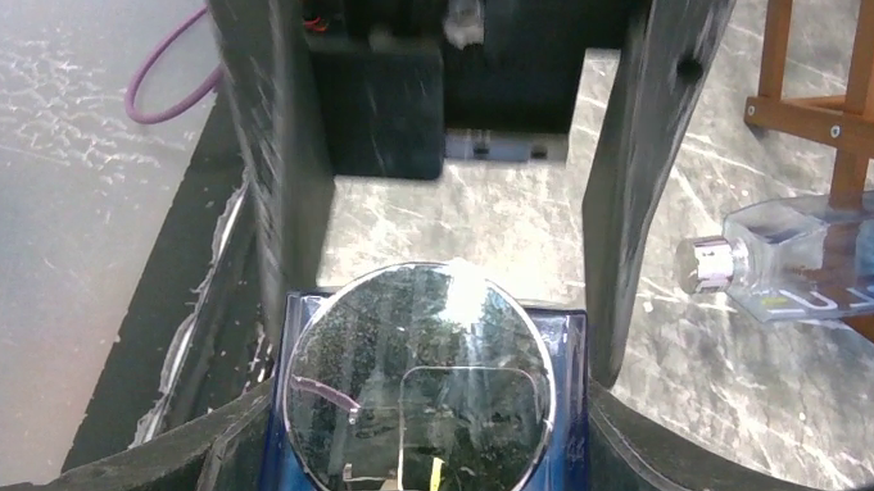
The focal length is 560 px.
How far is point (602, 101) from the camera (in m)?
0.469
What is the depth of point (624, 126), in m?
0.136
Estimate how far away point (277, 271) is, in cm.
14.3
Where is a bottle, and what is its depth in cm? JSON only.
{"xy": [813, 262], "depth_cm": 31.0}
